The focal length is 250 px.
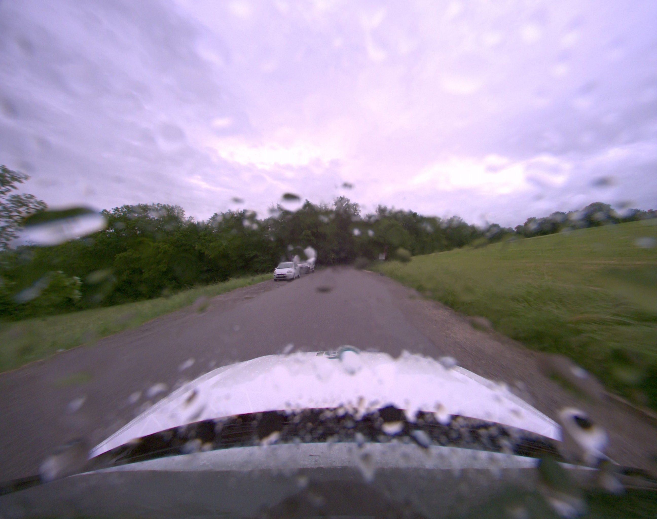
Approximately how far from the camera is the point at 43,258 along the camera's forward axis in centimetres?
5385

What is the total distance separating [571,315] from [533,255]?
15496 mm

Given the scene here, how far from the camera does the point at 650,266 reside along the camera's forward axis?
8.10 meters

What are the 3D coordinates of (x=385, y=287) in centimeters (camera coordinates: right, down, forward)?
(278, 155, 1300)

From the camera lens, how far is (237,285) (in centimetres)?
1621

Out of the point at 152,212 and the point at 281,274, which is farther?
the point at 152,212

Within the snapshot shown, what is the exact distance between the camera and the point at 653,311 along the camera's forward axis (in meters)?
3.62

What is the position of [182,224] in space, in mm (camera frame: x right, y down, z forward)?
(-37590, -8241, 61202)

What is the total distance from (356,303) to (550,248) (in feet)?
62.8

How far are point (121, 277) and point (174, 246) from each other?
11.0 m

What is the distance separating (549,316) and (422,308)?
354 centimetres

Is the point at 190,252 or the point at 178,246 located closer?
the point at 190,252

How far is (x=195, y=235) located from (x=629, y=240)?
195 ft

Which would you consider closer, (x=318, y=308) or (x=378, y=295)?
(x=318, y=308)

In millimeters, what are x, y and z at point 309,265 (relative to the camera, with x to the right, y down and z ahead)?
(-2864, 837, 29341)

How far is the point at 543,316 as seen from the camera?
15.3 ft

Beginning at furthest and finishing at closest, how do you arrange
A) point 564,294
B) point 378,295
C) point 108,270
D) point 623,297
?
point 108,270 > point 378,295 > point 564,294 > point 623,297

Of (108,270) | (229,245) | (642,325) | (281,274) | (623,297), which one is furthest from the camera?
(108,270)

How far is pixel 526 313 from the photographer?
16.1 feet

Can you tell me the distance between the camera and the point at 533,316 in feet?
15.6

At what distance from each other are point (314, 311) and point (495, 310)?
15.3 ft

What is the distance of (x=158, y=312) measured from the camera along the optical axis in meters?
8.45

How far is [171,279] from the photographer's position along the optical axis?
5201cm
